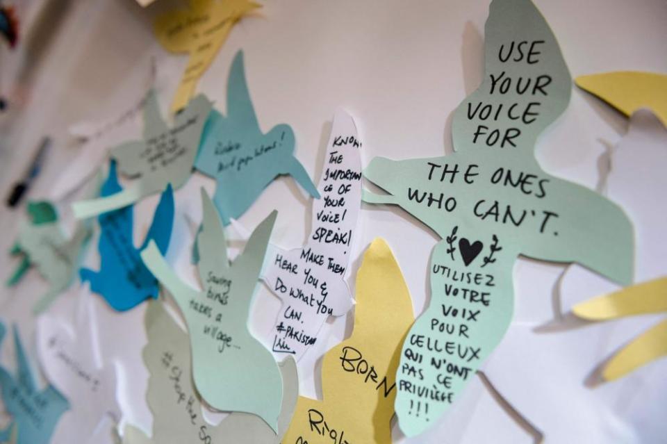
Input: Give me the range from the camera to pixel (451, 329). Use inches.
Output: Approximately 11.7 inches.
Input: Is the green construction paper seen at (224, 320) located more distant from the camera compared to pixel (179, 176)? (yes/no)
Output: no
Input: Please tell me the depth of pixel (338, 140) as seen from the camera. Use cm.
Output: The camera is 35.8 centimeters from pixel (338, 140).
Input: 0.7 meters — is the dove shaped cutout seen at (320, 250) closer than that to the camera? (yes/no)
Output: yes
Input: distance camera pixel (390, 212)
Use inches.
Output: The depth is 13.0 inches.
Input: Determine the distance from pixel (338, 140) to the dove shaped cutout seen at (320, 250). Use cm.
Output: Roughly 7.0 centimeters.
